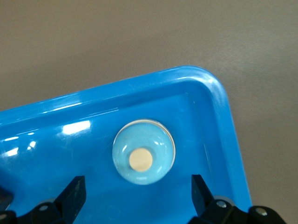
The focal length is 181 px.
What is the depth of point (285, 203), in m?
0.191
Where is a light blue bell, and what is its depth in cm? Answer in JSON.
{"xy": [143, 157], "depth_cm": 15.2}
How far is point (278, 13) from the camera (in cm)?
18.6
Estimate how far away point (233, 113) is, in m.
0.190
